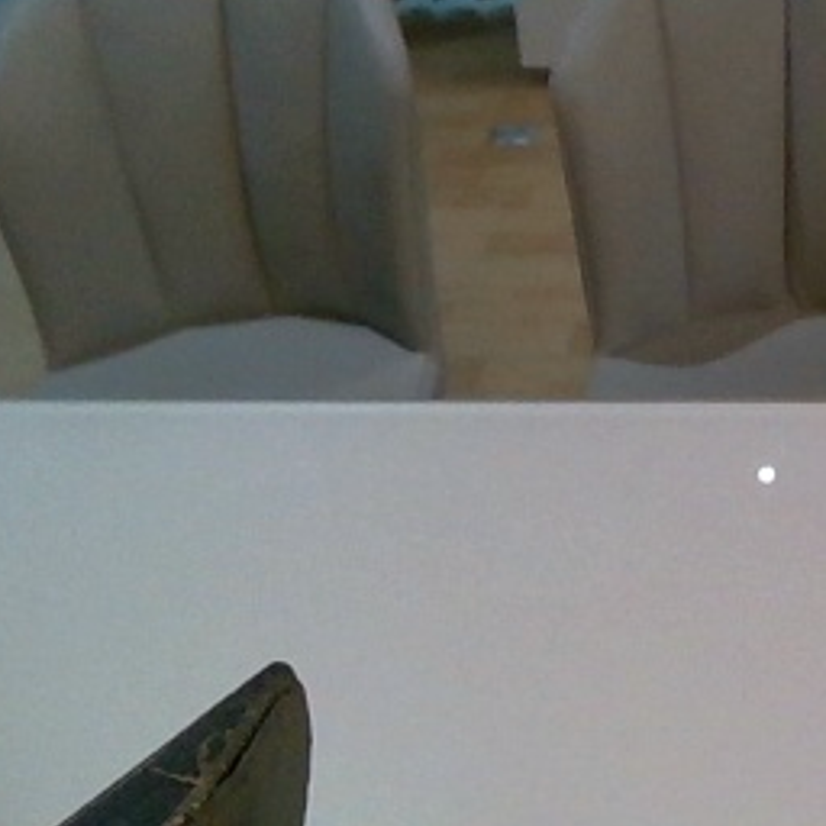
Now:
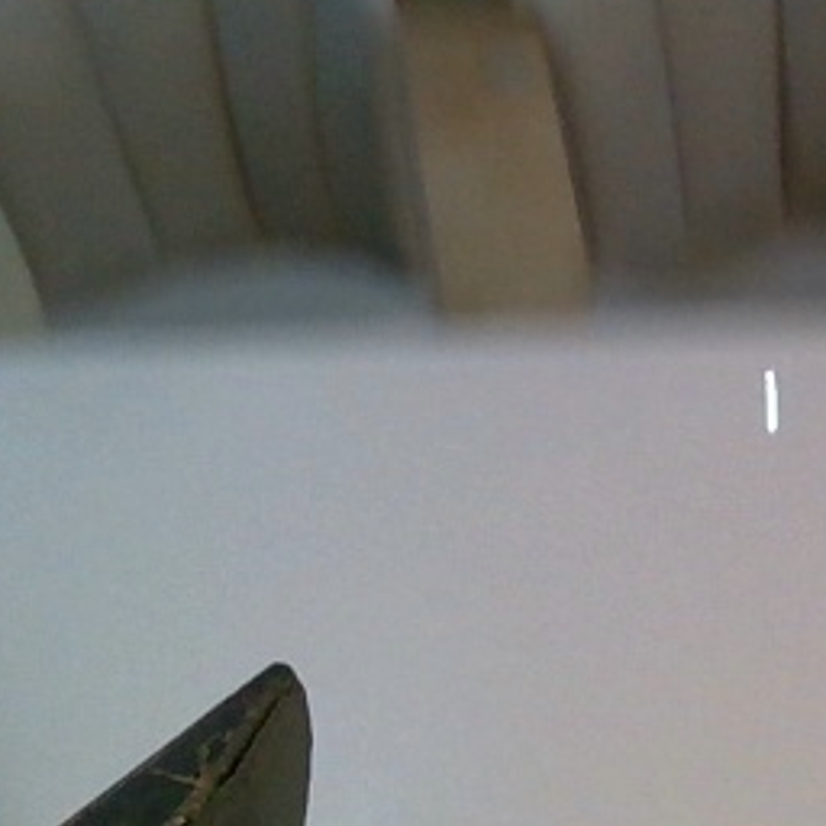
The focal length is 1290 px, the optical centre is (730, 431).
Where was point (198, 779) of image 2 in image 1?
on the gripper
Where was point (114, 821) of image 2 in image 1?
on the gripper
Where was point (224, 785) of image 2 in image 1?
on the gripper
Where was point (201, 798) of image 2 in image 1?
on the gripper
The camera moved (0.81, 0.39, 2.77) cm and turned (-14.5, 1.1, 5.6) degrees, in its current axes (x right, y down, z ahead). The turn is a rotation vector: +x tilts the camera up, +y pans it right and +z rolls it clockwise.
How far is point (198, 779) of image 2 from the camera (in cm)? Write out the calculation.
In image 1: it moves with the camera, so can't triangulate
Depth ≈ 8.4 cm
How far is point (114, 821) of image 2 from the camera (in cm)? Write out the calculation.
In image 1: it moves with the camera, so can't triangulate
Depth ≈ 8.0 cm
